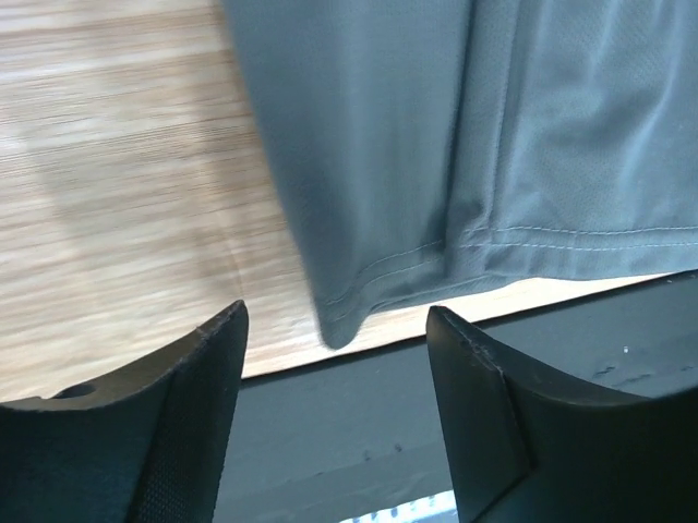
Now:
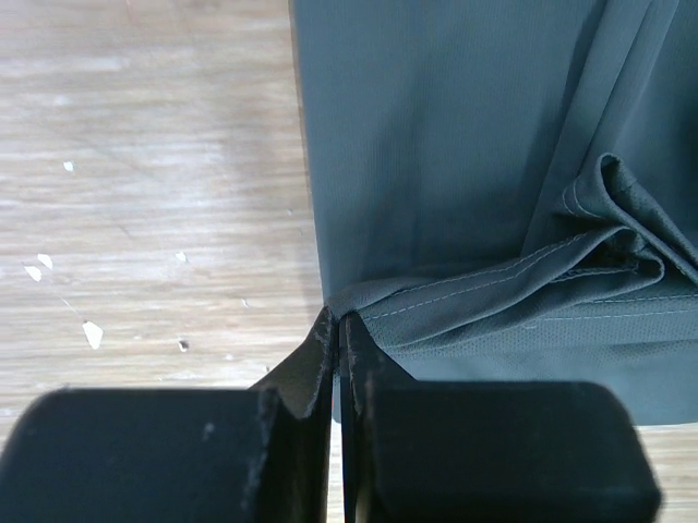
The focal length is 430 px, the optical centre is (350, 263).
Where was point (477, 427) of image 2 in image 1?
on the gripper
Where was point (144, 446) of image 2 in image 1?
on the gripper
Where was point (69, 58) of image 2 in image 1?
out of view
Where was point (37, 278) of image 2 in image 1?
out of view
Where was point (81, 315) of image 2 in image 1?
out of view
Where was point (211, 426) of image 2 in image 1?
on the gripper
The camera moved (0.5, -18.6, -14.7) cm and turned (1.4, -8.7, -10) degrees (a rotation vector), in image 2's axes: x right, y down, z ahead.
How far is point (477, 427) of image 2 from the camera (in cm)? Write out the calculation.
In image 1: it moves with the camera, so can't triangulate
Depth by eye ~ 3.2 cm
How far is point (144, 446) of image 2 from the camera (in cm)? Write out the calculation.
In image 1: it moves with the camera, so can't triangulate
Depth by eye ~ 3.1 cm
